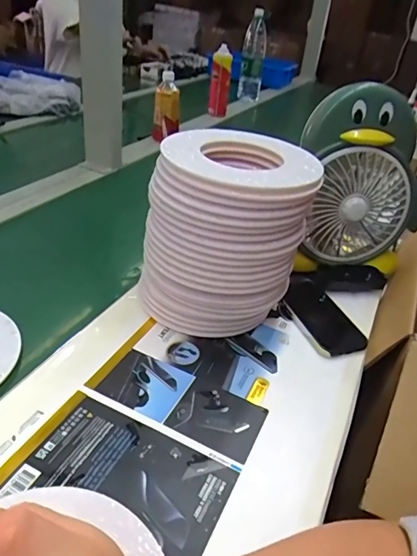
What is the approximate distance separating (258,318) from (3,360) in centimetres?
32.0

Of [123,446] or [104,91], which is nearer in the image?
[123,446]

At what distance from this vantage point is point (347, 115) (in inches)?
25.47

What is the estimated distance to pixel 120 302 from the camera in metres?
0.627

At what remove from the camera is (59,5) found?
1860 mm

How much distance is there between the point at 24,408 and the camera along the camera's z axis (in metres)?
0.456

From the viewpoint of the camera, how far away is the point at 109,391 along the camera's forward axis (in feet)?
1.617

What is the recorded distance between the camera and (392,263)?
74.8 centimetres

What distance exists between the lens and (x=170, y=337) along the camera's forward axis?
572mm

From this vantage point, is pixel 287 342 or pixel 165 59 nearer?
pixel 287 342

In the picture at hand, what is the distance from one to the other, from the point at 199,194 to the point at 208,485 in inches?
11.40

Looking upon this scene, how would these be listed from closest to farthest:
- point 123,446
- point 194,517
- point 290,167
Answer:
point 194,517 < point 123,446 < point 290,167

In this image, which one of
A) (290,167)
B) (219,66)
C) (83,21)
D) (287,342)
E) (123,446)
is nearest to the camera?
(123,446)

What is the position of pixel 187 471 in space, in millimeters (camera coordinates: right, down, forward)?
(-20, 187, 425)

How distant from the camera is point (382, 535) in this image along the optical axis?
322 mm

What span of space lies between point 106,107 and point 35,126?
0.417 m

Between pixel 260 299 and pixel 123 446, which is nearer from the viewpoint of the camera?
pixel 123 446

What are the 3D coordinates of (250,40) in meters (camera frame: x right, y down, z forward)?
(0.168, -0.959, 1.786)

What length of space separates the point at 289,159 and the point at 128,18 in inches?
74.02

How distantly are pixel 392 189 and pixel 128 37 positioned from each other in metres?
1.632

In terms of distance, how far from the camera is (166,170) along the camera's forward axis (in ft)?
1.631

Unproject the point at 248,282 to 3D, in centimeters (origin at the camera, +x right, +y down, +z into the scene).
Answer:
(4.7, 0.5, 51.9)

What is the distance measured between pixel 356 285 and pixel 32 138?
3.480ft
